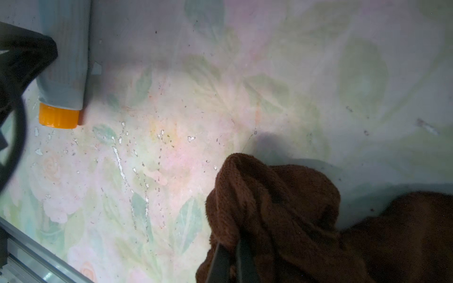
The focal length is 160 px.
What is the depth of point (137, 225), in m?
0.162
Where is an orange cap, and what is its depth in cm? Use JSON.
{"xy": [60, 118], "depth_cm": 16.2}
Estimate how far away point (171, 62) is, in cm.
14.0
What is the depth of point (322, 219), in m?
0.098
